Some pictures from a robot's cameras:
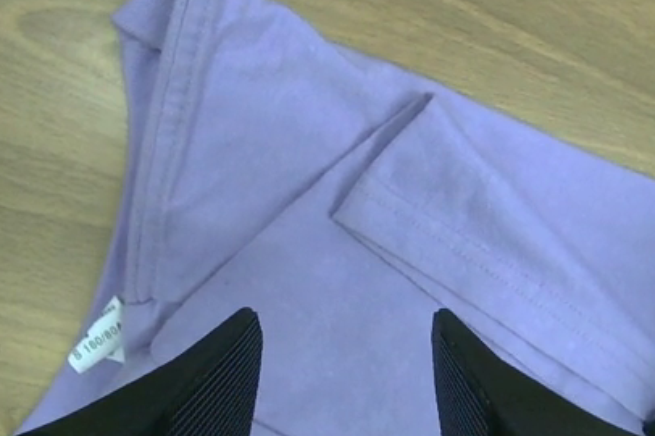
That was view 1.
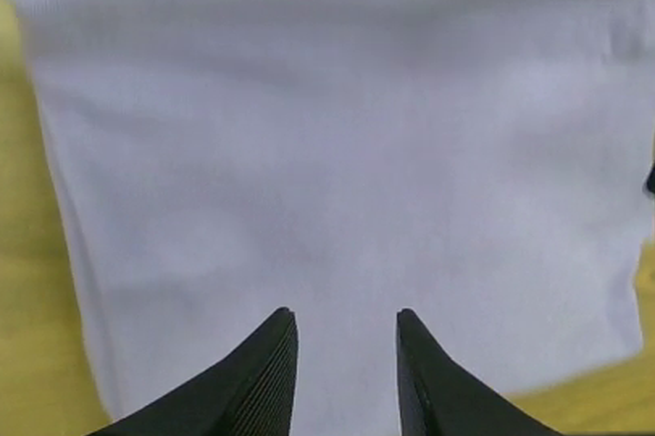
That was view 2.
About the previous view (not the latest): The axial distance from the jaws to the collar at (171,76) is 8.7 centimetres.
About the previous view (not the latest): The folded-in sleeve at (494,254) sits 23.9 centimetres from the camera.
